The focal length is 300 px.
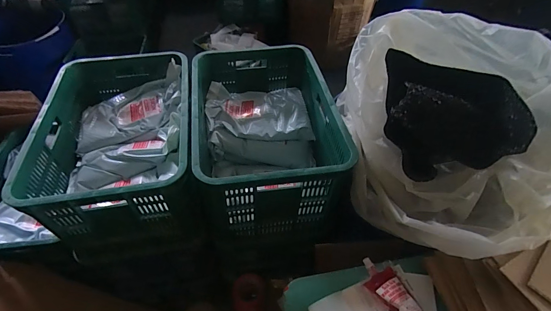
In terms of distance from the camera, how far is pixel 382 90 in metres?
0.662

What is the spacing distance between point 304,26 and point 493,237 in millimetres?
2033

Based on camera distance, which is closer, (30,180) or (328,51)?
(30,180)

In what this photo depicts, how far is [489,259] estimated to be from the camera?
59.8cm

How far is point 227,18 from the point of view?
225.8 centimetres

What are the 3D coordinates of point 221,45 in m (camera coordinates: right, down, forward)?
(-0.401, -0.815, 2.211)

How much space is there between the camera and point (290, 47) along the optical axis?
97.5 cm

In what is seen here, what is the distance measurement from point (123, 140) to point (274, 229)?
0.503 metres

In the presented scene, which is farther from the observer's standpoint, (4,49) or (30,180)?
(4,49)

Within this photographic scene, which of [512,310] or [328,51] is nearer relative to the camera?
[512,310]

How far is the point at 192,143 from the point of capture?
0.662 meters

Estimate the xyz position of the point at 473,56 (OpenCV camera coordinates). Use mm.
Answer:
(435, -217, 687)

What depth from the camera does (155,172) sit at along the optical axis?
2.562 feet

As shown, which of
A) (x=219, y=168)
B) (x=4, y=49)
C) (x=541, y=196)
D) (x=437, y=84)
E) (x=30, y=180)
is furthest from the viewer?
(x=4, y=49)

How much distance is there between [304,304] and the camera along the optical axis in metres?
0.615

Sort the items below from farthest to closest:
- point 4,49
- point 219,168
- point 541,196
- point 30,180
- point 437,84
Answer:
point 4,49 > point 219,168 > point 437,84 > point 30,180 > point 541,196

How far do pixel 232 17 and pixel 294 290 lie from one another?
6.990ft

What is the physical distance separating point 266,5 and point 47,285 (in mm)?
2133

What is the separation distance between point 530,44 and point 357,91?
33.3cm

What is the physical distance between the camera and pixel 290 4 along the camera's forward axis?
7.221 feet

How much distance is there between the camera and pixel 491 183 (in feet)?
2.129

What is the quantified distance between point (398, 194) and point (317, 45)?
1.898 meters

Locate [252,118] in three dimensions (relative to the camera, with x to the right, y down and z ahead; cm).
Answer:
(-7.7, -11.8, 95.0)
